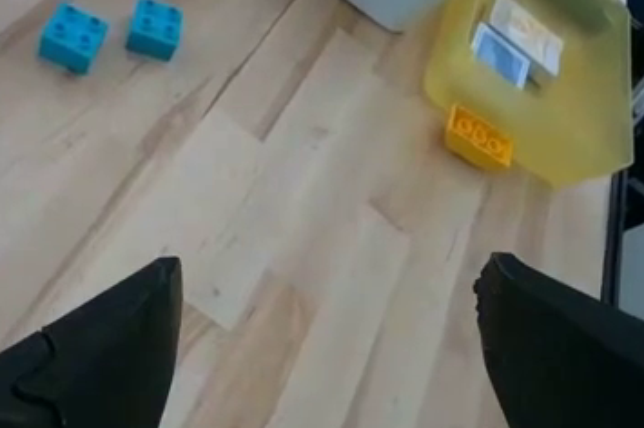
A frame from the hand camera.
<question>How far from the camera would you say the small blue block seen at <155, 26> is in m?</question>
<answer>0.393 m</answer>
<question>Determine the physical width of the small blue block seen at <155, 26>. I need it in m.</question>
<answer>0.033 m</answer>
